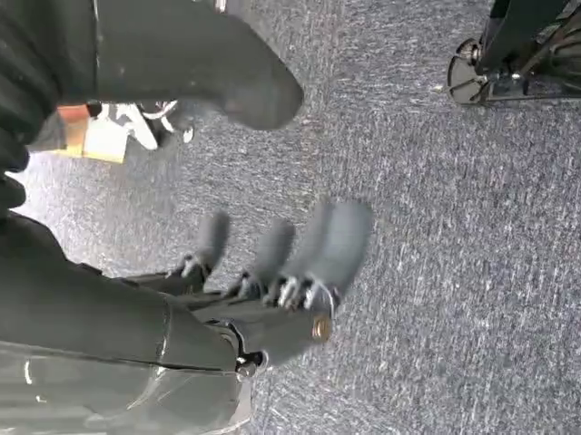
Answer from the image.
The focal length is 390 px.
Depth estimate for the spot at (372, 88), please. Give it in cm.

about 68.9 cm

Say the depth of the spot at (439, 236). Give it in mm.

about 598 mm

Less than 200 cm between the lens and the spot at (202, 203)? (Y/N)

Y

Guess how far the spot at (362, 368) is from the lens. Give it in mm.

about 679 mm

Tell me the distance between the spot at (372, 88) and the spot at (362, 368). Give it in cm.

about 49.1 cm

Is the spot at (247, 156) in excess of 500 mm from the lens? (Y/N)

Y

